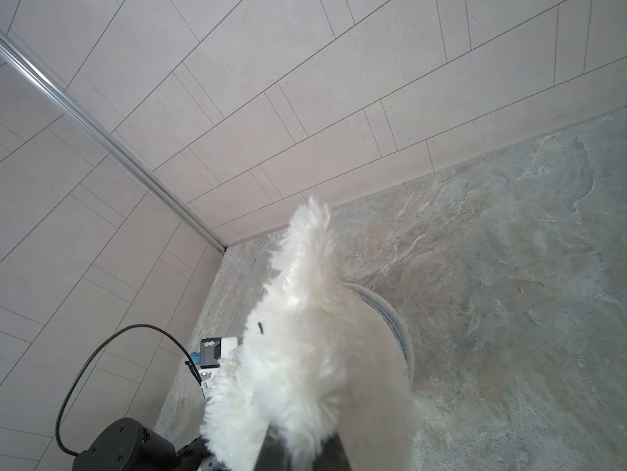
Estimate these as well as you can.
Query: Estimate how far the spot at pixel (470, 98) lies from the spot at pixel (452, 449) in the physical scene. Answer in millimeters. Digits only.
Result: 557
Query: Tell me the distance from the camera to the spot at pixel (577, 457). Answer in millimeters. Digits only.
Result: 278
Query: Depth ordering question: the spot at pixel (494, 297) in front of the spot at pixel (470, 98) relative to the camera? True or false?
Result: True
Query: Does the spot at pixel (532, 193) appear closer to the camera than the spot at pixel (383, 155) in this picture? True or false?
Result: True
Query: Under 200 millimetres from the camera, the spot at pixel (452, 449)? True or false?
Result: False
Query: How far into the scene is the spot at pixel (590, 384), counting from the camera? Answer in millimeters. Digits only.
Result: 309
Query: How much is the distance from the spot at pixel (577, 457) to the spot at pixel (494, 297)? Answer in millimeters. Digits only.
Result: 183
